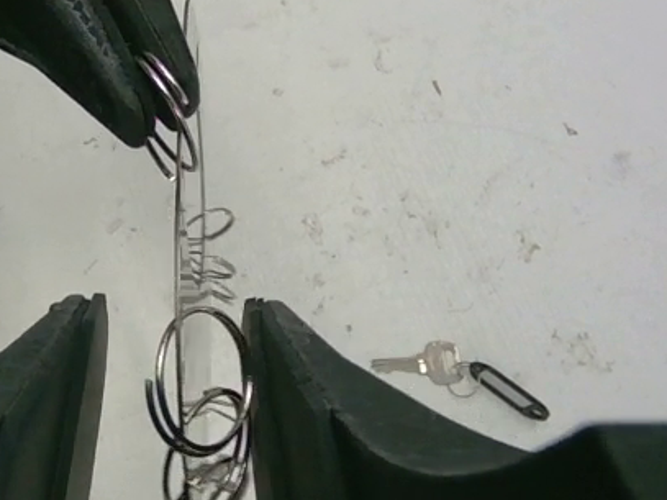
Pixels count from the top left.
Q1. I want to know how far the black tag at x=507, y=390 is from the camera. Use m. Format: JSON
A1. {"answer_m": 0.440}

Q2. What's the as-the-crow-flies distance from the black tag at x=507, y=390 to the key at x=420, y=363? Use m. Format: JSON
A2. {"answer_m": 0.051}

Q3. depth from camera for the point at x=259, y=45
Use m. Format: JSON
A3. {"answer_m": 0.493}

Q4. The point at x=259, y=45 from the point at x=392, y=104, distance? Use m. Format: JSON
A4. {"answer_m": 0.100}

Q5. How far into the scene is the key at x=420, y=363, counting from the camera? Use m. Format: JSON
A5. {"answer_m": 0.434}

